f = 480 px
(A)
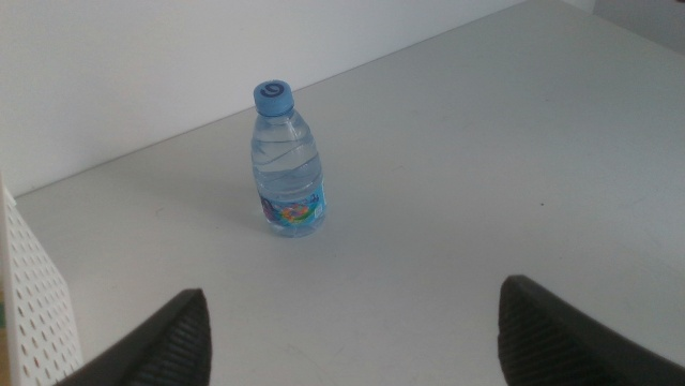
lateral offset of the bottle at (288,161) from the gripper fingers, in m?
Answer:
0.049 m left
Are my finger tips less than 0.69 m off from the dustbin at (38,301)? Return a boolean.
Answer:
True
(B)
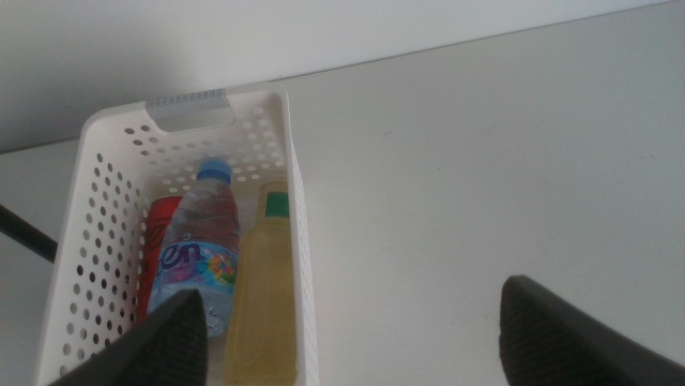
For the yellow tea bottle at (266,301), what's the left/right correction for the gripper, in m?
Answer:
0.065 m left
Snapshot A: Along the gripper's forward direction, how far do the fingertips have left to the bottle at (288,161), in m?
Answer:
0.294 m
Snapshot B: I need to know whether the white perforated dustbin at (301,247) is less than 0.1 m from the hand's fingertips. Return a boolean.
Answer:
False
